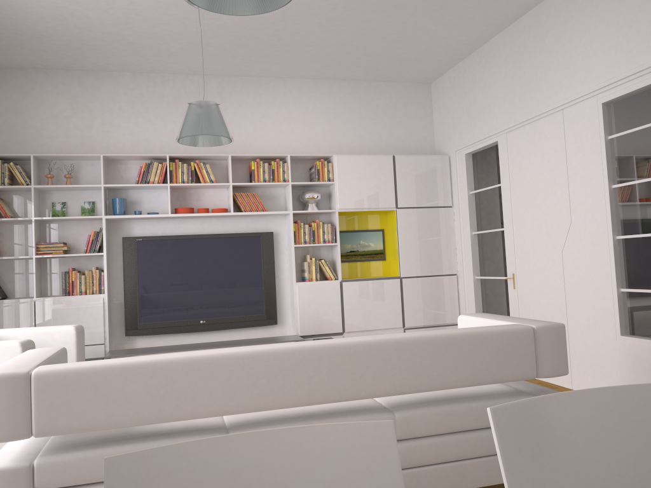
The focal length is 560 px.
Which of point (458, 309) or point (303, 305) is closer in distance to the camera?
point (303, 305)

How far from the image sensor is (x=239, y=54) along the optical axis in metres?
6.04

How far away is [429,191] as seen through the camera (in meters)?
6.85

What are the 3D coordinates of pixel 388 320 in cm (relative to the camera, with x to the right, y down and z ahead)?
(74, 104, 660)

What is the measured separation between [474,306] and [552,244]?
1597mm

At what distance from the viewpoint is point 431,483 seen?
258 centimetres

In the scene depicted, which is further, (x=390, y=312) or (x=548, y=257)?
(x=390, y=312)

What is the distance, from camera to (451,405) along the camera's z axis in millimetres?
2641

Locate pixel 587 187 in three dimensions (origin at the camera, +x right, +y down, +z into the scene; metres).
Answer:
(2.17, -0.37, 4.68)

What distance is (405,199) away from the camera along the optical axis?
22.2 feet

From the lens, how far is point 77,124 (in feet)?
20.5

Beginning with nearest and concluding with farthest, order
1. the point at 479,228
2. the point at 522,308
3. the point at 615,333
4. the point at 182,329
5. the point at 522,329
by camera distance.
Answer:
the point at 522,329 < the point at 615,333 < the point at 522,308 < the point at 182,329 < the point at 479,228

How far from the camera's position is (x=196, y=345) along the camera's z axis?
5.87 m

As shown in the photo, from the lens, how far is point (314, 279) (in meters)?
6.47

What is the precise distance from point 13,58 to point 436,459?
572 cm

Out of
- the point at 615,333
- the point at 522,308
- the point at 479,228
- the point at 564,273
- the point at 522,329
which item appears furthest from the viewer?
the point at 479,228

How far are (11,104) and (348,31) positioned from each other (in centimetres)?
370

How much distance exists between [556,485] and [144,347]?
5.43m

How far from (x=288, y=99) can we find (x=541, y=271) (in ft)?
11.6

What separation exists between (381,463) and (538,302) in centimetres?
482

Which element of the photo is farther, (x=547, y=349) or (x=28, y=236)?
(x=28, y=236)

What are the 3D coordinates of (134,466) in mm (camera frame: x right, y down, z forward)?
(-296, 363, 873)

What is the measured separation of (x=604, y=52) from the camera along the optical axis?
4438 millimetres
